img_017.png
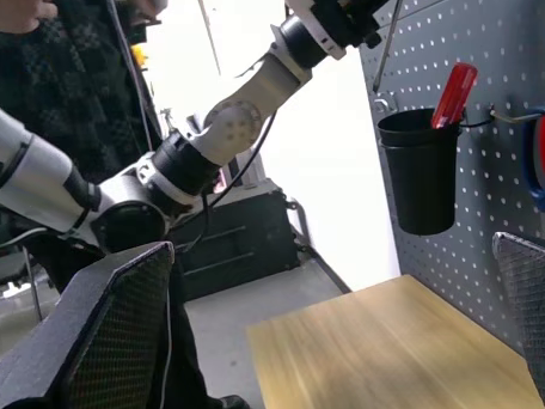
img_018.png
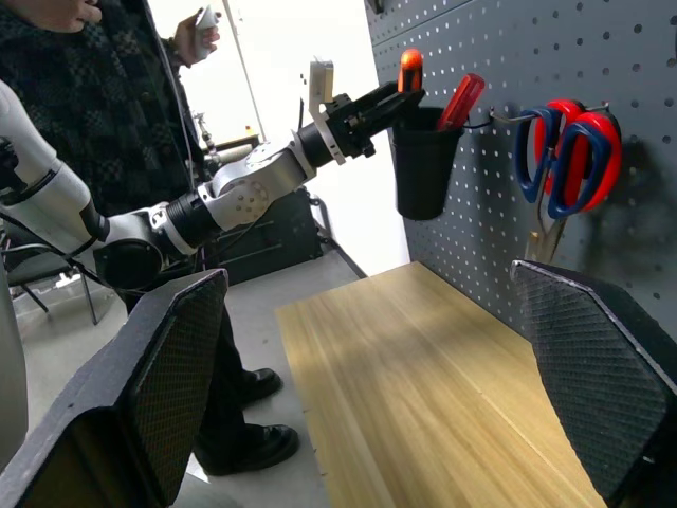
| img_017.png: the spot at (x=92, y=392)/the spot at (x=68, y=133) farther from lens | The spot at (x=68, y=133) |
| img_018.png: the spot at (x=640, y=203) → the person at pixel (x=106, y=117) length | 86.4 centimeters |
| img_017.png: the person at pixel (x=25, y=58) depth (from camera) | 77.9 centimeters |
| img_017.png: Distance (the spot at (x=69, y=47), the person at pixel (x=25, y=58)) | 7.4 centimeters |
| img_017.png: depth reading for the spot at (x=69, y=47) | 82.0 centimeters |
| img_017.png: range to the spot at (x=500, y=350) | 52.8 centimeters |
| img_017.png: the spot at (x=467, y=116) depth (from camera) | 49.7 centimeters |
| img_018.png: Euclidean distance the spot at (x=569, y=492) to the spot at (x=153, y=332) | 38.3 centimeters |
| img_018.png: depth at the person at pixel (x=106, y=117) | 80.6 centimeters |
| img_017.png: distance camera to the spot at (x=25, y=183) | 39.8 centimeters |
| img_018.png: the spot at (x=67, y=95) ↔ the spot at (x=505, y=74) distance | 76.9 centimeters |
